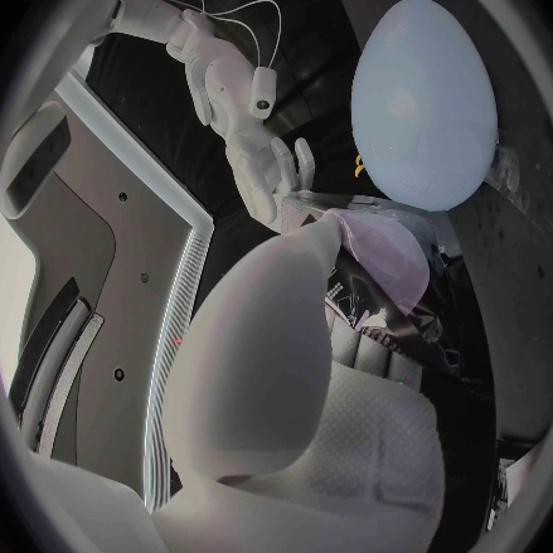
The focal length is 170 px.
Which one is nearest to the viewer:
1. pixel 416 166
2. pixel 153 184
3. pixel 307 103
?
pixel 416 166

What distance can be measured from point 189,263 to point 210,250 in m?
0.253

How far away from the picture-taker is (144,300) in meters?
1.158

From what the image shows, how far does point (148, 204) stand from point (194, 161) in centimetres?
52.3

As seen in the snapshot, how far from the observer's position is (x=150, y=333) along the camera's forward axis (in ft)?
3.823

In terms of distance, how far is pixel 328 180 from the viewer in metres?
0.936

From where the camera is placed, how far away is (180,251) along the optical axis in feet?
4.952

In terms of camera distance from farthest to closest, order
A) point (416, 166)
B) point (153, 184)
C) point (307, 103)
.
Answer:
point (153, 184) > point (307, 103) > point (416, 166)

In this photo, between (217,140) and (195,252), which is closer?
(217,140)

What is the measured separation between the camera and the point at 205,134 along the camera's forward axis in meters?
1.116

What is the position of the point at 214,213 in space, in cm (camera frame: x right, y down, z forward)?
(-71.8, -57.8, 185.2)

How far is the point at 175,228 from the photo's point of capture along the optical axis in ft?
4.841

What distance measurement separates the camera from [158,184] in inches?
51.54

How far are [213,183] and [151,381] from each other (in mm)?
1523

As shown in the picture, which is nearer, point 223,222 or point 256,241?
point 256,241

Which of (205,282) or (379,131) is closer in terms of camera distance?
(379,131)

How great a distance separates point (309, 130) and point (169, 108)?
109.1 centimetres

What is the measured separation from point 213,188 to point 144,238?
76.1cm

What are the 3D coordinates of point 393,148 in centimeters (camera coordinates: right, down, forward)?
(10.5, -9.4, 11.5)

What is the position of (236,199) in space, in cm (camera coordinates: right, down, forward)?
(-39.6, -59.4, 156.6)

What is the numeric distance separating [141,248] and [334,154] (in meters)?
1.589

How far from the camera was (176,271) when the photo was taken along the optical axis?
4.772 ft

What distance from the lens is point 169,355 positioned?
4.079ft
